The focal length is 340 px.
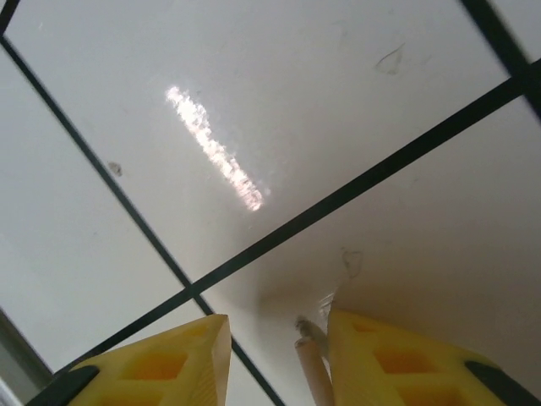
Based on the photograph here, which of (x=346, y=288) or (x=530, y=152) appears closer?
(x=530, y=152)

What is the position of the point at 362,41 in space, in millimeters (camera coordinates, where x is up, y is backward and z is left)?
(35, -70, -19)

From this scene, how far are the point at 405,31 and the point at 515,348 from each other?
0.253 feet

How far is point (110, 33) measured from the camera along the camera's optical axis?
3.51 inches

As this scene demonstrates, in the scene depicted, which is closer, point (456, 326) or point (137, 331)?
point (456, 326)

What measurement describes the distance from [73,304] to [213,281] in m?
0.069

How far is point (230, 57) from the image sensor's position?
3.17 inches

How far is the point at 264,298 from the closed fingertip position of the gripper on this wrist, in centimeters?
1.0

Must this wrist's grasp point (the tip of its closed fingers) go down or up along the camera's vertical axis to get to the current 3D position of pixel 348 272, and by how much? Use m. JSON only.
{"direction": "up", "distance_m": 0.017}

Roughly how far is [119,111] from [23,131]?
0.140ft

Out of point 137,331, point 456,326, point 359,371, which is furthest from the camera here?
point 137,331

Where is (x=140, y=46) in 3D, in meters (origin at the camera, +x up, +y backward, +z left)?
(0.042, -0.087, 0.034)

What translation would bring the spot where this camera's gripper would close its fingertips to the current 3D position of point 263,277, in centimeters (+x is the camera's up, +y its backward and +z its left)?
(1.4, -0.4, 0.4)

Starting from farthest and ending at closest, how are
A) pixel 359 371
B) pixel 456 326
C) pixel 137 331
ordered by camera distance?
pixel 137 331 → pixel 456 326 → pixel 359 371

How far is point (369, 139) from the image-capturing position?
2.98 inches

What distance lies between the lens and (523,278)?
0.074 m

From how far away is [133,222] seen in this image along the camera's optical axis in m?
0.107

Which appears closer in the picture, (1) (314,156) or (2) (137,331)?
(1) (314,156)

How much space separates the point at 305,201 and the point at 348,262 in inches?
0.77

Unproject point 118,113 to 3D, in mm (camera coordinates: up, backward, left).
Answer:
(27, -96, 44)

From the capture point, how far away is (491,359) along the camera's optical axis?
8.2 cm

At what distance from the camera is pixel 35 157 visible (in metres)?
0.113

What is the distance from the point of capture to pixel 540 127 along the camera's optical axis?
2.54 inches

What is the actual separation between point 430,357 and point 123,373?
5.9 centimetres

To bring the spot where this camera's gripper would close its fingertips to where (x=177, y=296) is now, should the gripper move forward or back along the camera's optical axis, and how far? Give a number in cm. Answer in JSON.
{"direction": "forward", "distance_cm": 1.8}

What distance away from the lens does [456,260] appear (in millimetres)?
77
